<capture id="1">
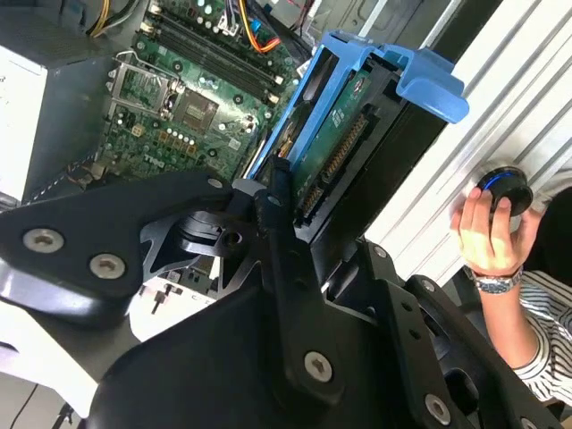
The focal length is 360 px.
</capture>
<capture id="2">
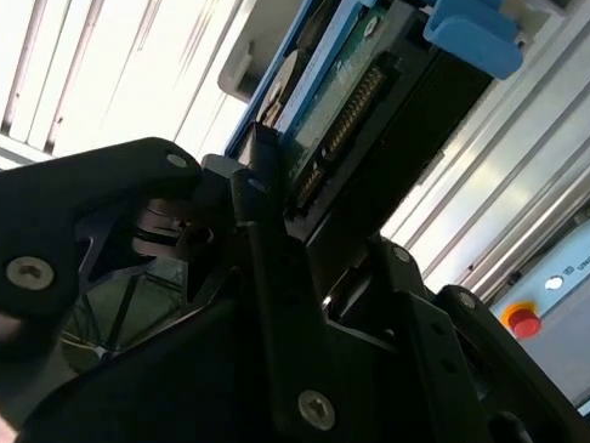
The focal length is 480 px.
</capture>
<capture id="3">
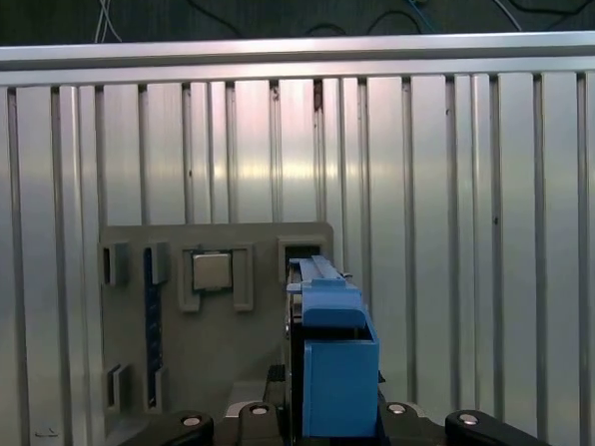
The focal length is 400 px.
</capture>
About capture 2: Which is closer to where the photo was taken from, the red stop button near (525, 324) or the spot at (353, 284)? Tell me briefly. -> Looks like the spot at (353, 284).
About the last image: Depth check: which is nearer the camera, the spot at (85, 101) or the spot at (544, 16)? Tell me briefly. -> Going with the spot at (85, 101).
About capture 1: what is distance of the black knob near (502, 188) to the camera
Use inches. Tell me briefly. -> About 17.1 inches from the camera.
